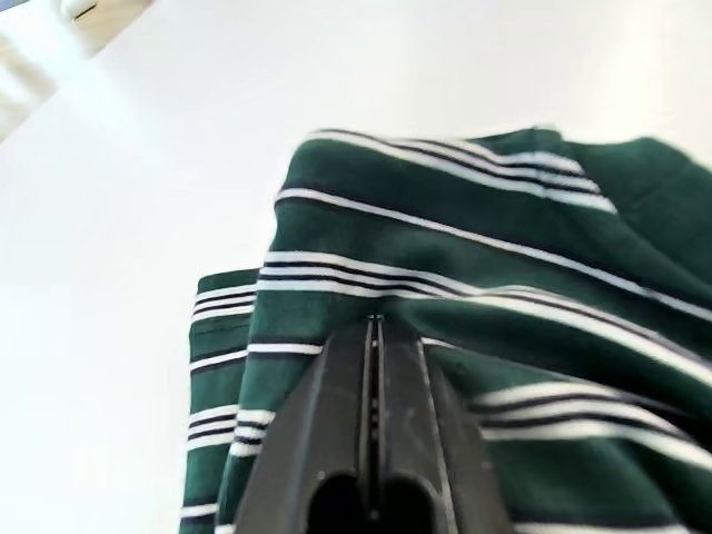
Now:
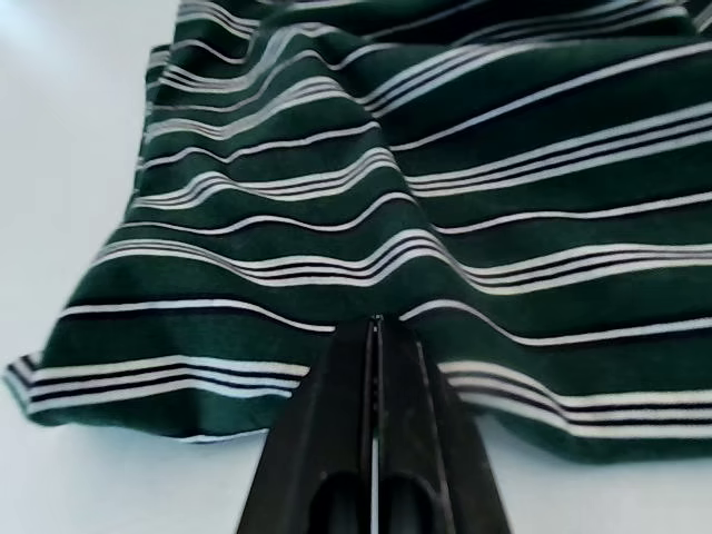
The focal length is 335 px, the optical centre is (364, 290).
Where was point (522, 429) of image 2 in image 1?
moved
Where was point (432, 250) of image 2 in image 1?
moved
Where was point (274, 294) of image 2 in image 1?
moved
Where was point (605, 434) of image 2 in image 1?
out of view
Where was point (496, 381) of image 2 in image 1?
moved
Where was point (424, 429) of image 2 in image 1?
on the gripper
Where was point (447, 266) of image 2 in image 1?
moved
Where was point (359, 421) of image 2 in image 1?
on the gripper
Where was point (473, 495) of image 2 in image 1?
on the gripper
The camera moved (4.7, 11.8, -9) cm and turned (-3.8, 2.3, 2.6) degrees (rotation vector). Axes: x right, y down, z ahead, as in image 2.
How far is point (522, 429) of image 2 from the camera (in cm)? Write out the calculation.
In image 1: it moved, so can't triangulate
Estimated depth ≈ 9.8 cm
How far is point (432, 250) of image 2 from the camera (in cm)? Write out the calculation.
In image 1: it moved, so can't triangulate
Estimated depth ≈ 10.6 cm
